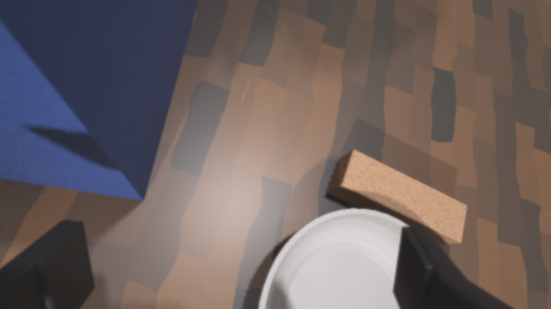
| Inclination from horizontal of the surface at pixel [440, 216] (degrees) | 0° |
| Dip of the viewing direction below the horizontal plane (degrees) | 69° |
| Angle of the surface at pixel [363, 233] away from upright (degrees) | 42° |
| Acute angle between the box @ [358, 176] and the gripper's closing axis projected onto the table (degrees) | 22° |
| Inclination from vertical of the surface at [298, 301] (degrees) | 90° |
